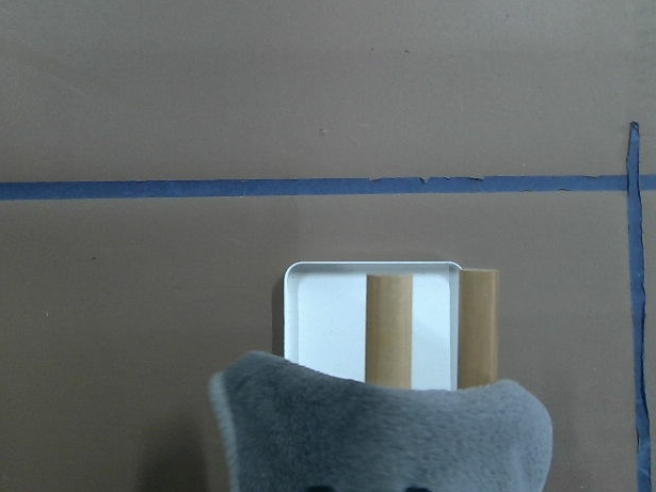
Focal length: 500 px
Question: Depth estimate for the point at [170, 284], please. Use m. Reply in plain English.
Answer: The point at [170, 284] is at a depth of 0.288 m.

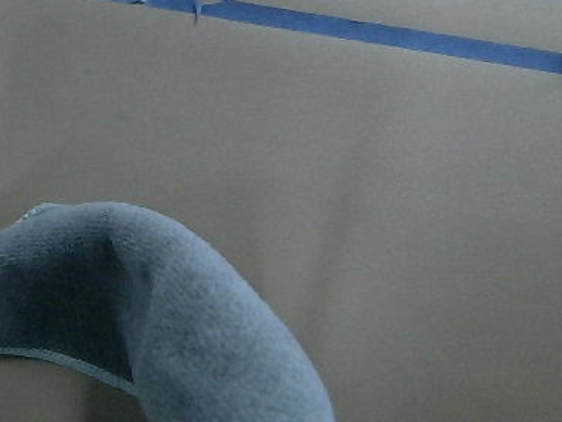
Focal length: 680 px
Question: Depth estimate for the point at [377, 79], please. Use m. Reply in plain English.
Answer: The point at [377, 79] is at a depth of 0.336 m.

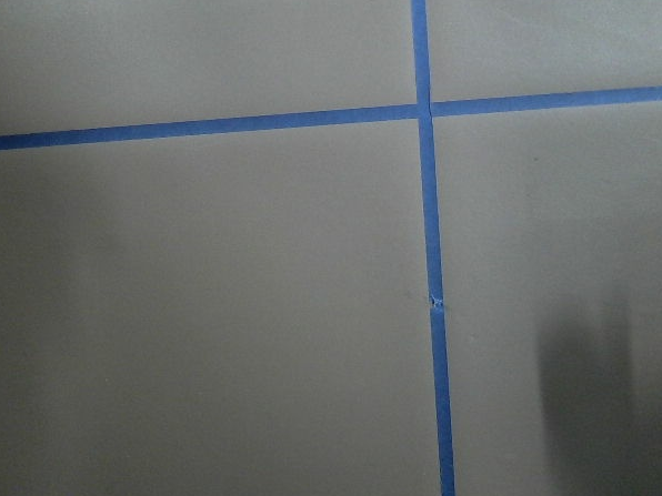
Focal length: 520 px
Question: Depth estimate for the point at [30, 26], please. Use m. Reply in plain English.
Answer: The point at [30, 26] is at a depth of 0.365 m.

